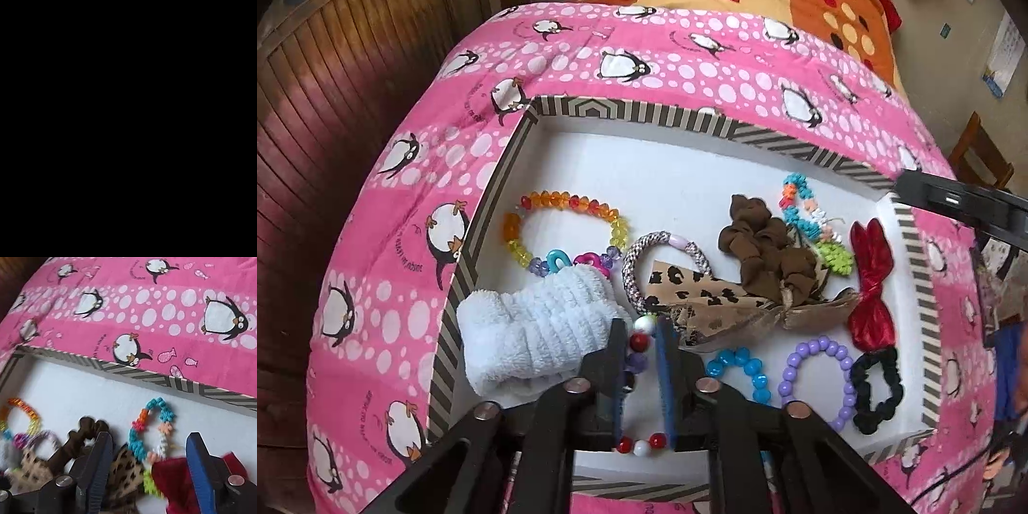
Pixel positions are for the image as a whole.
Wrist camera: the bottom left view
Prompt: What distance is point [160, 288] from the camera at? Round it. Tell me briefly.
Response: Somewhere near 26 cm.

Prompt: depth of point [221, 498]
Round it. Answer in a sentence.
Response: That's 7 cm.

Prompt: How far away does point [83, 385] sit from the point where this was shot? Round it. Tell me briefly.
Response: Estimated at 25 cm.

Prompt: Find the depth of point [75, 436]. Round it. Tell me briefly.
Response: 19 cm from the camera.

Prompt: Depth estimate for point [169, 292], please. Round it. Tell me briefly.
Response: Somewhere near 25 cm.

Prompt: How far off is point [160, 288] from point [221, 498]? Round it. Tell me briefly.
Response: Around 26 cm.

